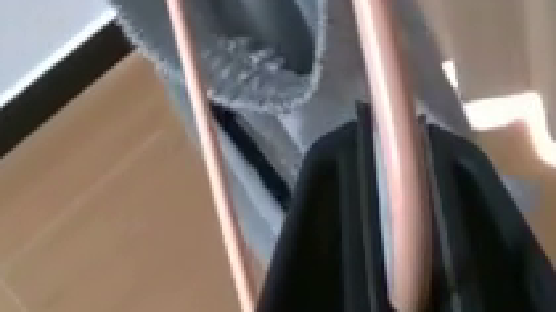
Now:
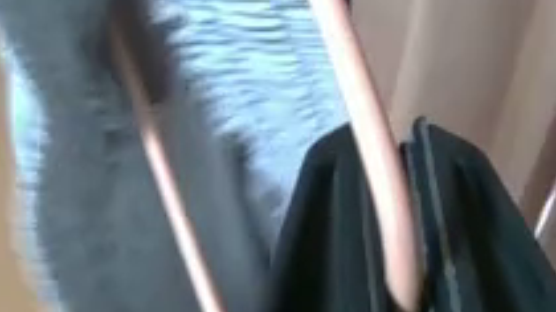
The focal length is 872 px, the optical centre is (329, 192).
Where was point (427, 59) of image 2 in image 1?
out of view
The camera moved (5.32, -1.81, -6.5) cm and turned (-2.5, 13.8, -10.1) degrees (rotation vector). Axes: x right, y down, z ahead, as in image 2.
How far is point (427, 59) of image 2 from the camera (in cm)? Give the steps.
Same point in image 1: out of view, so can't triangulate
Estimated depth ≈ 109.6 cm
